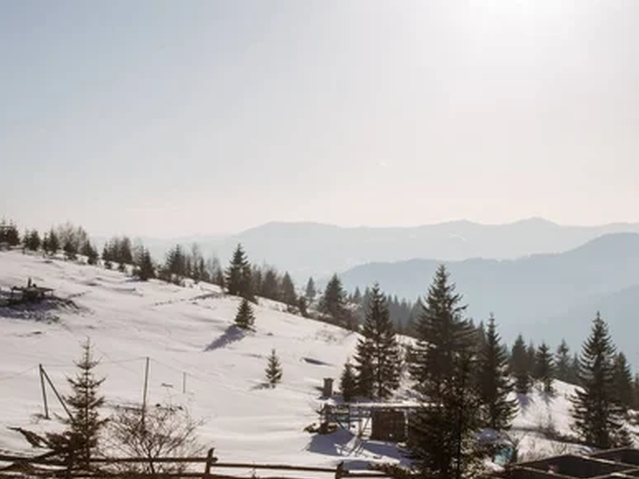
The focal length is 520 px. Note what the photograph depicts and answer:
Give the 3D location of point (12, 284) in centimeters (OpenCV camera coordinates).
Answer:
(-4026, 608, 6765)

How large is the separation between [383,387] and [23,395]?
34446 mm

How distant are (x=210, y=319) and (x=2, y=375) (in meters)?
34.9

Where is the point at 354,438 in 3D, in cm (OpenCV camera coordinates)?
(243, 1401, 3577)

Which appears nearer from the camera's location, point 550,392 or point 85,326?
point 85,326

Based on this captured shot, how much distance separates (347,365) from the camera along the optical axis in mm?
50672

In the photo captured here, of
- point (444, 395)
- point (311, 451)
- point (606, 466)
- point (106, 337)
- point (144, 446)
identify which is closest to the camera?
point (144, 446)

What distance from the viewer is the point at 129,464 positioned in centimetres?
1055

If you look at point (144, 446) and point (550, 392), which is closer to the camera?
point (144, 446)

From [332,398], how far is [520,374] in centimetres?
3664

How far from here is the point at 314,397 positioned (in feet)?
171

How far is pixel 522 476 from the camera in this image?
79.6ft

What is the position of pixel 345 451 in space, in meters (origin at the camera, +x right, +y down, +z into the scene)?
(1.68, 13.51, 32.32)

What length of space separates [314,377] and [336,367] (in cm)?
778

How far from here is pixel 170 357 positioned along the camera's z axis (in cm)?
5542

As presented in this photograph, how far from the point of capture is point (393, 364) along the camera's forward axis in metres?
58.1

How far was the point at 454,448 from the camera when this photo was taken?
1203 cm

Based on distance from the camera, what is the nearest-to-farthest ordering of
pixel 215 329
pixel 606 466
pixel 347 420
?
pixel 606 466 < pixel 347 420 < pixel 215 329

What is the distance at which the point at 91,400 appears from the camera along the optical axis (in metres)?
26.0

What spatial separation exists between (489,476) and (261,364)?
4915 centimetres

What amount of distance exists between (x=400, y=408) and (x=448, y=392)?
94.0 ft

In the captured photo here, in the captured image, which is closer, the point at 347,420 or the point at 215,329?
the point at 347,420

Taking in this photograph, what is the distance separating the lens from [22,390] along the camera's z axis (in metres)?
38.1
